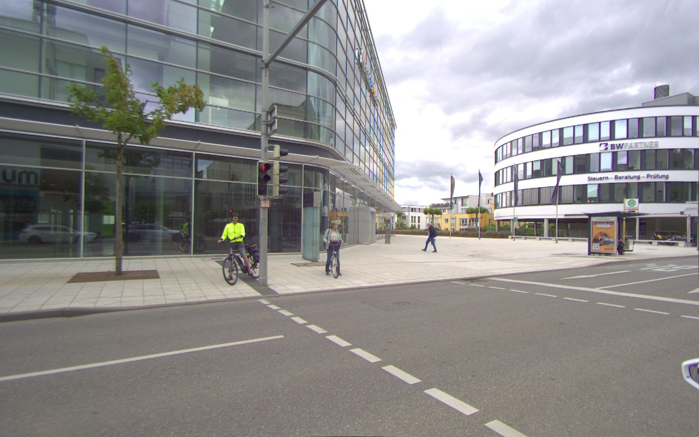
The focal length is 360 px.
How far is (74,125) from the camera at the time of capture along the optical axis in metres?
11.3

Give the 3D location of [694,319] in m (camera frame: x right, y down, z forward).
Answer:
(5.64, 1.55, 5.89)

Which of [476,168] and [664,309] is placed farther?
[476,168]

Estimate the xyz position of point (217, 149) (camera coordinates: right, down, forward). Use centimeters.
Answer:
(-552, -280, 1464)

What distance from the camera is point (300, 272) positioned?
1114cm

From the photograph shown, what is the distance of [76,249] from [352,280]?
1002 centimetres

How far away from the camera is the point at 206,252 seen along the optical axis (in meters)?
14.8

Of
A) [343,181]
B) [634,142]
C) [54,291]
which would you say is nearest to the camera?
[54,291]

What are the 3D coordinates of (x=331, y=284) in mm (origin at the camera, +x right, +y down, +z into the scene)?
(-556, 1644, 9604)

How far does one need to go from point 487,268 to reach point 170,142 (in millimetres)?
12615

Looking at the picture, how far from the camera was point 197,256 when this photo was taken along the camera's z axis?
14.4 metres

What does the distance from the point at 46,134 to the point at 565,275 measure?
18.0 meters

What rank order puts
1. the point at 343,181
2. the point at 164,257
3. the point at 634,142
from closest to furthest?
1. the point at 164,257
2. the point at 343,181
3. the point at 634,142

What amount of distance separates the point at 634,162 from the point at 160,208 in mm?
51261

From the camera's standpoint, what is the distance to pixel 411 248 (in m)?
22.7

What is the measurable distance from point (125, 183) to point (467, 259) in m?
14.3

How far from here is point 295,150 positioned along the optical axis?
55.2ft

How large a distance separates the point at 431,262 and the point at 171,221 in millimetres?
10655

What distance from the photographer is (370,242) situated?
2661 centimetres

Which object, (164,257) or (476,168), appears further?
(476,168)

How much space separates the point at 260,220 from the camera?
9327 mm

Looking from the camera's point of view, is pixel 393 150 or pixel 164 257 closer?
pixel 164 257

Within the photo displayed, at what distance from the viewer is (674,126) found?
146ft
